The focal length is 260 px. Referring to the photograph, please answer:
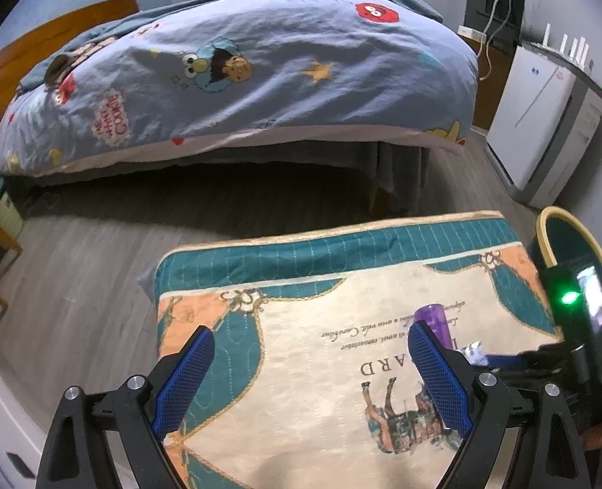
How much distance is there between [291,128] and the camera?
0.428 m

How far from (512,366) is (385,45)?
0.462 meters

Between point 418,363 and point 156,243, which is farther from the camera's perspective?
point 156,243

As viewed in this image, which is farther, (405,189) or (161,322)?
(405,189)

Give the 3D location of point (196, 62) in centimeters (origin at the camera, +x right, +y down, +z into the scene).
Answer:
(-20.9, -35.8, 39.0)

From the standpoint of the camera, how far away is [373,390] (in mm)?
209

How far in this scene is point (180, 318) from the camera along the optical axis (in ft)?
0.830

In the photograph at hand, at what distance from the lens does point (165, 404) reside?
63 mm

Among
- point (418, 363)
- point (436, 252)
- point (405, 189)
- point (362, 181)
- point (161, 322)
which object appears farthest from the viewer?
point (362, 181)

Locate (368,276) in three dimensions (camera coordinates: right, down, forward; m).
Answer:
(0.076, 0.036, 0.285)

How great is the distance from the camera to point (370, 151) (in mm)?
470

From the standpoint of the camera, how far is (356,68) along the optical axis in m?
0.344

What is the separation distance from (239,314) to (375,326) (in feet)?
0.463

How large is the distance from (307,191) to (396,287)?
48.9 centimetres

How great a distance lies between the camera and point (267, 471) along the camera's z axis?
0.161 meters

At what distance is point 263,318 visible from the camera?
257 millimetres

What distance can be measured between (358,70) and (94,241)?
83.2 cm

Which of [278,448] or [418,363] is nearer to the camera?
[418,363]

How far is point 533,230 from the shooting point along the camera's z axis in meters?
0.642

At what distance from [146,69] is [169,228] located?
1.377 feet

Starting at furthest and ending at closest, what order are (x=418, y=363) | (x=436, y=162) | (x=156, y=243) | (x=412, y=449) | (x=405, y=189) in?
(x=436, y=162) > (x=156, y=243) > (x=405, y=189) > (x=412, y=449) > (x=418, y=363)

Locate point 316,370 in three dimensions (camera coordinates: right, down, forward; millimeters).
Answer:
(14, 118, 224)

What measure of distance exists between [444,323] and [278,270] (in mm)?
184
